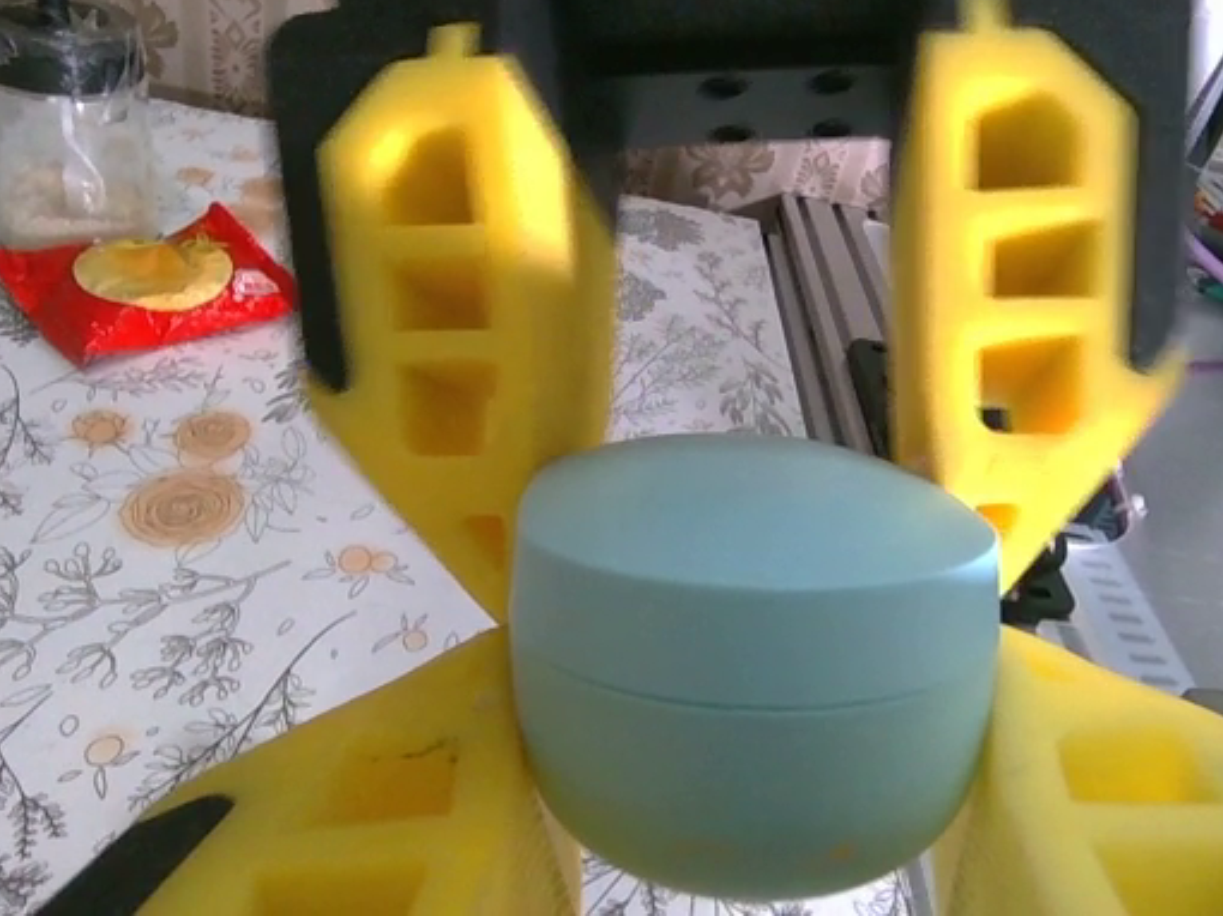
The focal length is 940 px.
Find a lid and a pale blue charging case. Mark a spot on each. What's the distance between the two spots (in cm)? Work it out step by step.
Lid: pixel (737, 569), depth ≈ 6.1 cm
Pale blue charging case: pixel (758, 617), depth ≈ 5.9 cm
Offset in the image plane ≈ 0.3 cm
Depth offset = 6.1 - 5.9 = 0.2 cm
Distance = √(offset in the image plane² + depth offset²) = √(0.3² + 0.2²) = 0.4 cm
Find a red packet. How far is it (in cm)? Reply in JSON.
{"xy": [106, 298], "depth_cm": 38.9}
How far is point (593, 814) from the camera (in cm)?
6.4
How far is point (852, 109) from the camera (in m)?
0.134
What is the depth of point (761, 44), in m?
0.123
